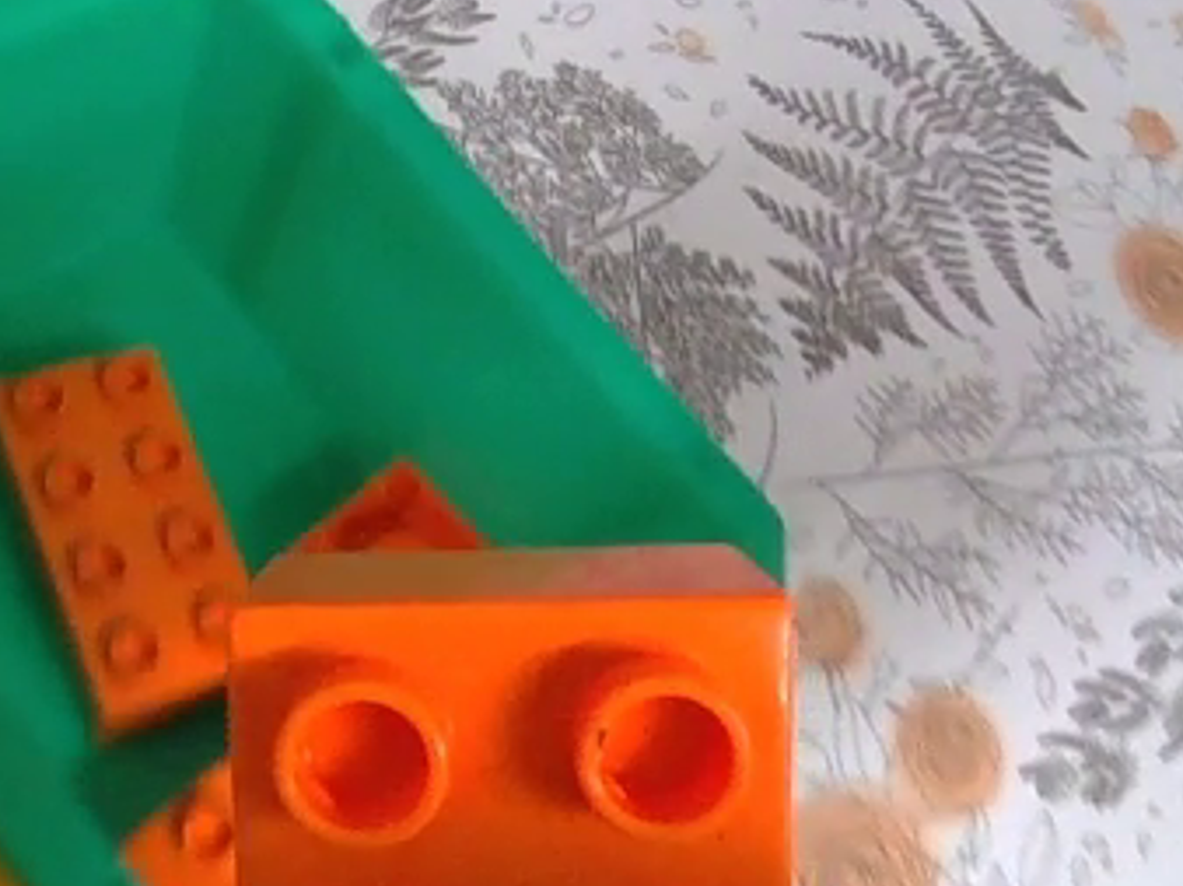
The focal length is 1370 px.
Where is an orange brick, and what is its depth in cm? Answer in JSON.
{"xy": [120, 509], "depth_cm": 23.8}
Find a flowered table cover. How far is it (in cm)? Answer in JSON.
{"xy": [1149, 439], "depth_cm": 36.7}
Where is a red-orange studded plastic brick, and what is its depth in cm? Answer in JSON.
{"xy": [512, 758], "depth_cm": 7.3}
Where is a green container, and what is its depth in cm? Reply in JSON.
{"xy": [138, 145], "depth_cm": 25.3}
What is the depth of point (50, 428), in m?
0.240
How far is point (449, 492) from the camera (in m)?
0.262
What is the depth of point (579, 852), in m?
0.073
